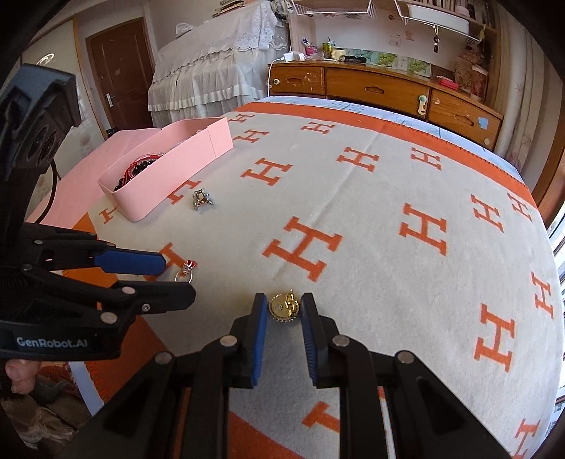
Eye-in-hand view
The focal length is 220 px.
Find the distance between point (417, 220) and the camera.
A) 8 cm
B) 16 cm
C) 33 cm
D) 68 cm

B

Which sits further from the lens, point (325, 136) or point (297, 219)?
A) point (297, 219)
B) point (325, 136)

B

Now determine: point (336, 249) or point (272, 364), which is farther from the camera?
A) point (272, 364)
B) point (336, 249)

B

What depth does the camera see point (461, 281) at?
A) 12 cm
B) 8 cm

A

